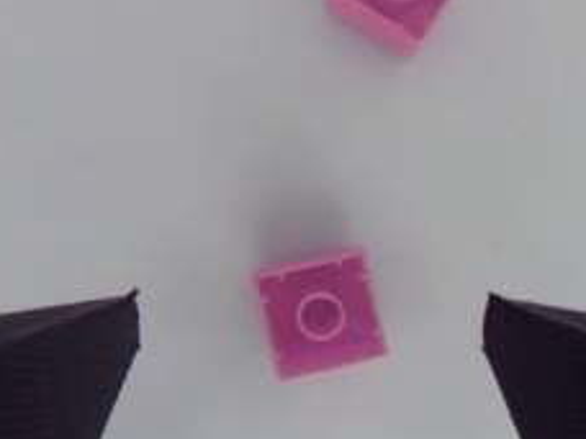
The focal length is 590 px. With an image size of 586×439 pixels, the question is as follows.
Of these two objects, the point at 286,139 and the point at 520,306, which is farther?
the point at 286,139

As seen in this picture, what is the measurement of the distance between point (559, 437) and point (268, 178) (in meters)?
0.122

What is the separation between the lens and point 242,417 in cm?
18.1

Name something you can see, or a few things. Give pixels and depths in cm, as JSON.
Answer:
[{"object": "red brick", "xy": [319, 317], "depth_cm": 16.4}]

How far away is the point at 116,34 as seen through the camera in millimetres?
179

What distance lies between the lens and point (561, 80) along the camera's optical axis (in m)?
0.180

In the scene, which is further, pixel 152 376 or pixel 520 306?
pixel 152 376

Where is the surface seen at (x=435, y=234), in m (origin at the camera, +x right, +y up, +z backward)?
(0.045, -0.005, -0.181)

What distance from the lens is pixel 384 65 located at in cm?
17.9

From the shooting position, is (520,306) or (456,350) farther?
(456,350)

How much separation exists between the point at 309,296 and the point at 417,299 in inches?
1.61

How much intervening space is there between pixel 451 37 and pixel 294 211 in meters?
0.076

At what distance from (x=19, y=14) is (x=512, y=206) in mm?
180

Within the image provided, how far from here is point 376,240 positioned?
0.593 ft

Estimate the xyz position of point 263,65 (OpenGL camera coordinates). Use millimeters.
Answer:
(-9, 48, -179)

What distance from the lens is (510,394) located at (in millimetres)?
97

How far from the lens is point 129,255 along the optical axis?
0.181 meters

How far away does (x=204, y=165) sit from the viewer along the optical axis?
18.0 cm
